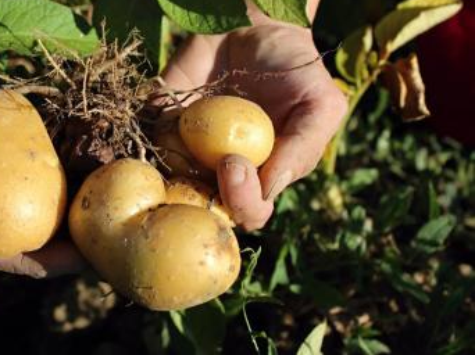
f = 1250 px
- sensor-to-potato at x=152, y=239 distance: 624 millimetres
- longest extent of the potato at x=152, y=239: 89 millimetres
- the potato at x=152, y=239_width: 56 millimetres
